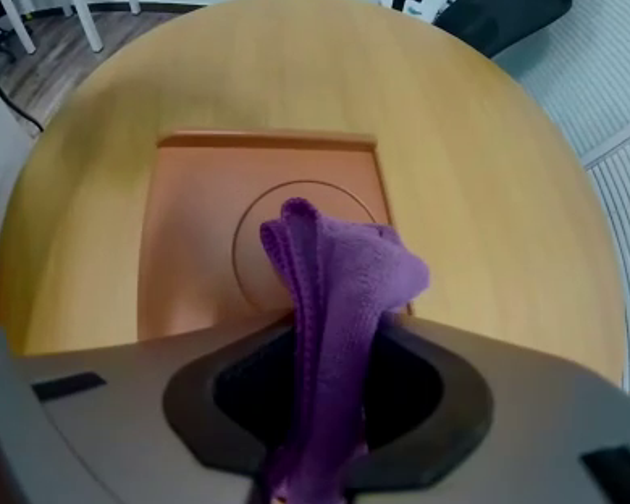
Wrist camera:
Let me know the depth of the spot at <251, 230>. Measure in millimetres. Approximately 130 mm
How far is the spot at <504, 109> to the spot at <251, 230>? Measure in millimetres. Approximately 526 mm
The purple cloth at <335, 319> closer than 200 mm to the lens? Yes
